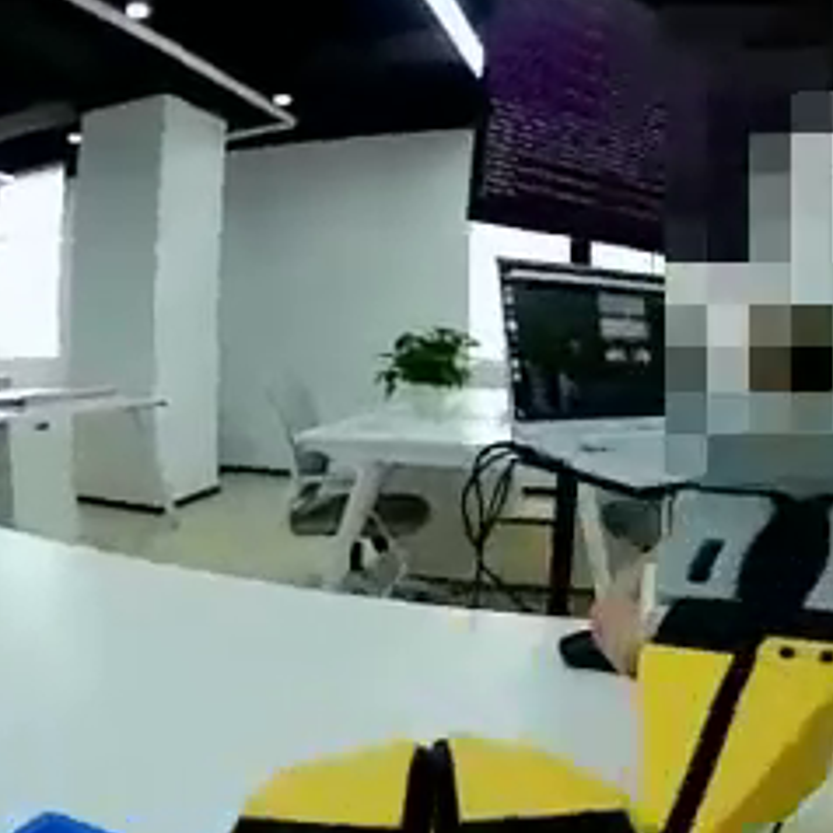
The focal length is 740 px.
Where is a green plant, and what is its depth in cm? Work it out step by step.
Position in the image: (425, 358)
Endpoints: (381, 367), (467, 355)
Apparent span = sqrt((467 - 381)^2 + (367 - 355)^2) = 87 px
Real span: about 34.2 cm
Depth = focal length * real span / apparent span = 740 * 34.2 / 87 = 290.9 cm
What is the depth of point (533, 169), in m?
0.837
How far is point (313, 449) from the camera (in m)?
2.291
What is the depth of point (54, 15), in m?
3.114
